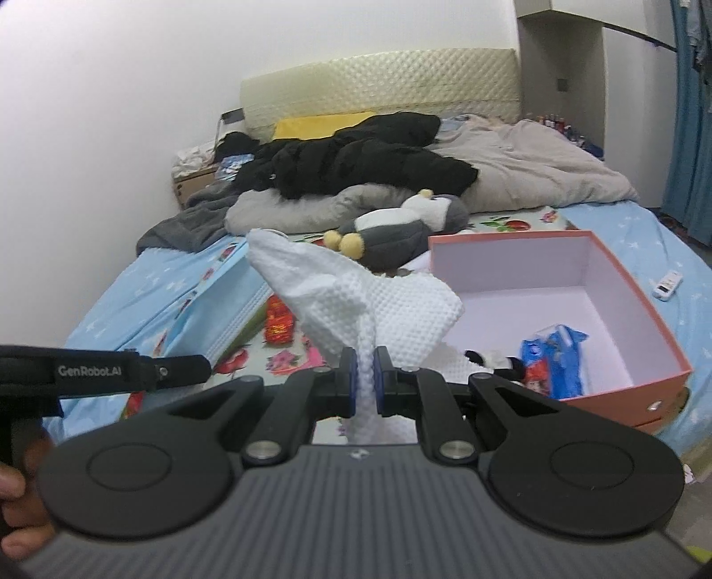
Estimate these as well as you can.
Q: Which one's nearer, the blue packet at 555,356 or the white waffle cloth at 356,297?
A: the white waffle cloth
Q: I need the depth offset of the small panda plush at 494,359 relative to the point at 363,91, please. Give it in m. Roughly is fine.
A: -1.5 metres
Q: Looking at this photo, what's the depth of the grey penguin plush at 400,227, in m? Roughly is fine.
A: 0.6 metres
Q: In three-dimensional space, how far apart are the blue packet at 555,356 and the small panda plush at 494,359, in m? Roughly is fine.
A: 0.1 metres
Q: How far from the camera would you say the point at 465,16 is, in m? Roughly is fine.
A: 1.6 metres
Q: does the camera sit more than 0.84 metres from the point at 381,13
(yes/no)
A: yes
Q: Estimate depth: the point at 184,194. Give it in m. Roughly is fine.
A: 1.9 metres
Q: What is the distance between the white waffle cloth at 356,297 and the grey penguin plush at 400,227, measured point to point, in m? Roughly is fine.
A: 0.5 metres
